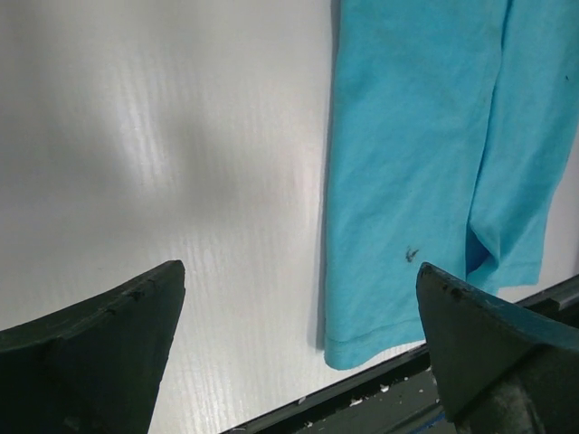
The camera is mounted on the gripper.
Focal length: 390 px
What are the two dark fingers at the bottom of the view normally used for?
Gripping and picking up objects
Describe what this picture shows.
A piece of blue fabric with a small dark mark lies on a pale tabletop, with two dark gripper fingers reaching in from the bottom of the view.
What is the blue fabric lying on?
A pale, smooth tabletop
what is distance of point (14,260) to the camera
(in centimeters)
15.2
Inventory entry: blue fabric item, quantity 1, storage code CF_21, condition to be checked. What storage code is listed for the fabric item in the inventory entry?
CF_21
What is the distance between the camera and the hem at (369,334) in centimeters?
25.4
